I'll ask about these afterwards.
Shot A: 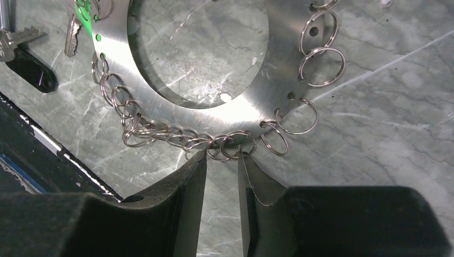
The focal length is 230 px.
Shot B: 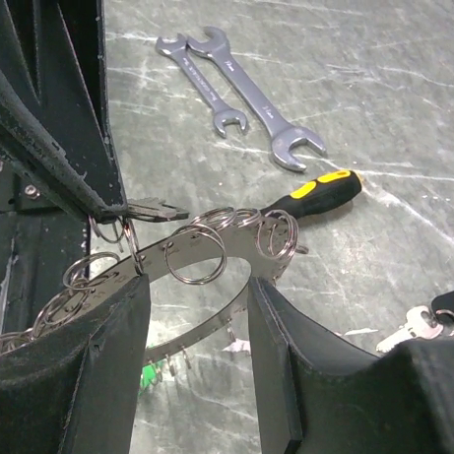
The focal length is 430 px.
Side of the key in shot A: left.
